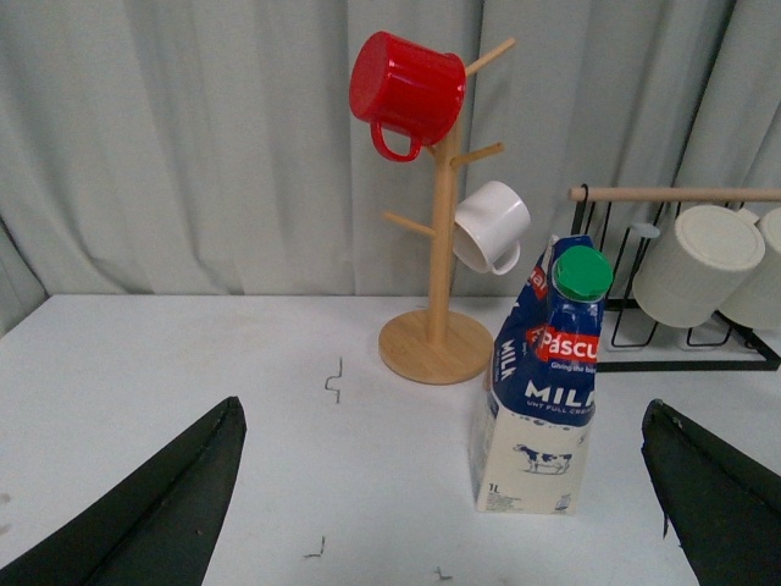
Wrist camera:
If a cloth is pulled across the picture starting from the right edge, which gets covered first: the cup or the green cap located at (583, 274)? The green cap
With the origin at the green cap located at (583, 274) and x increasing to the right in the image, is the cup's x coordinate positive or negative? Negative
